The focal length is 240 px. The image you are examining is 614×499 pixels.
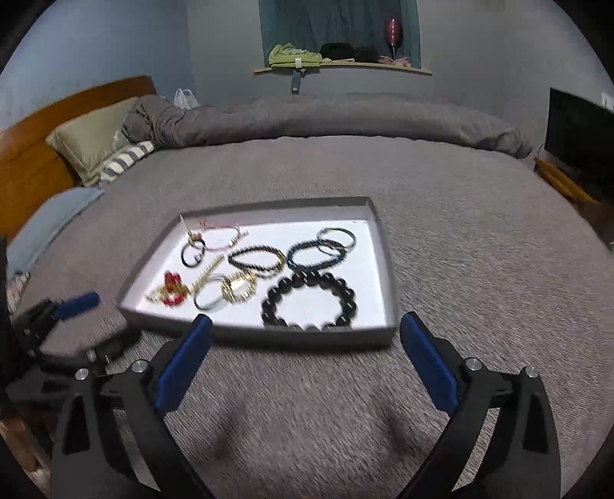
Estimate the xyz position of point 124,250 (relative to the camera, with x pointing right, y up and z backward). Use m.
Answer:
(-0.317, 0.004, -0.326)

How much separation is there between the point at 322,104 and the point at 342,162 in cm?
34.7

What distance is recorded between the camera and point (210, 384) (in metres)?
0.160

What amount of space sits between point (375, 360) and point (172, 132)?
3.485 ft

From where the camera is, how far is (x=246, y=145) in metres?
0.683

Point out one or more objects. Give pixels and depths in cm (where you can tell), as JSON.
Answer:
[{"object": "dark braided bracelet", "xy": [255, 261]}, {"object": "black bead bracelet", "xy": [309, 303]}, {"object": "wooden headboard", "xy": [31, 153]}, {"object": "gold bracelet", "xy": [238, 289]}, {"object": "shelf", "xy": [342, 64], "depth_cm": 154.9}]

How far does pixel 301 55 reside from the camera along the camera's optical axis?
1.526m

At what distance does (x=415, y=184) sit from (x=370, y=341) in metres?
0.334

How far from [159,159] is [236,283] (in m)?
0.832

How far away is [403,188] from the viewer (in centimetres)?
37.9

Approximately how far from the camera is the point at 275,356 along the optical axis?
17.8 cm

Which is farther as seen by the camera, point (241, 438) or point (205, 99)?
point (205, 99)

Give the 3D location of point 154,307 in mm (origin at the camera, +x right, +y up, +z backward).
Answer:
(-173, -64, -228)

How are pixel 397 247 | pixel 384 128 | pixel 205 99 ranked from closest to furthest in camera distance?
pixel 397 247 → pixel 384 128 → pixel 205 99

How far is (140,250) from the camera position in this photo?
0.320 metres

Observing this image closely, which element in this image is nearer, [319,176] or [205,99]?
[319,176]

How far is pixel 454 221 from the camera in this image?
29.2 cm

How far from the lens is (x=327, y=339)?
0.164m
